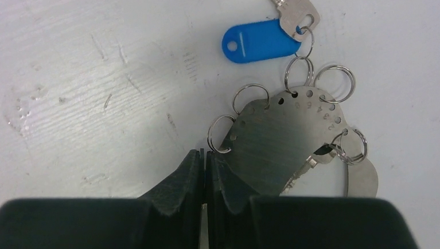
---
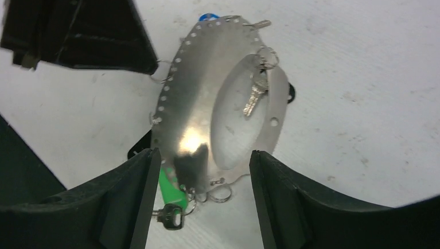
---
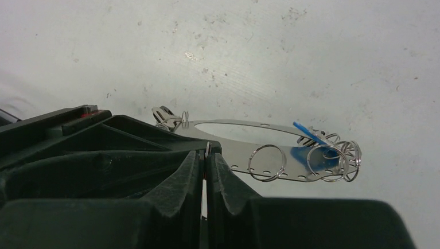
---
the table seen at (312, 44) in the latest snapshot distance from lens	38 cm
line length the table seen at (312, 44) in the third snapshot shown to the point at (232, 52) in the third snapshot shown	12 cm
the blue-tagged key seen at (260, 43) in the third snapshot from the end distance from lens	15 cm
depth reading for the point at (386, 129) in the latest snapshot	38 cm
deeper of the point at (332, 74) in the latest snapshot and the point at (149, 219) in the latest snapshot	The point at (332, 74) in the latest snapshot
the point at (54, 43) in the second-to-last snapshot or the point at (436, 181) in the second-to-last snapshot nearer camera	The point at (54, 43) in the second-to-last snapshot
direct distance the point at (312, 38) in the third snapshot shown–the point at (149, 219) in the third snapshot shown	40 cm
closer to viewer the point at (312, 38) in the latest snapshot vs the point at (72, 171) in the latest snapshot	The point at (72, 171) in the latest snapshot
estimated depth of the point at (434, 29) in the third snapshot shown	37 cm
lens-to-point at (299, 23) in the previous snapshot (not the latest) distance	27 cm
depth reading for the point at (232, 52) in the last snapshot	39 cm
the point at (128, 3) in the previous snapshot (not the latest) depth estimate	15 cm
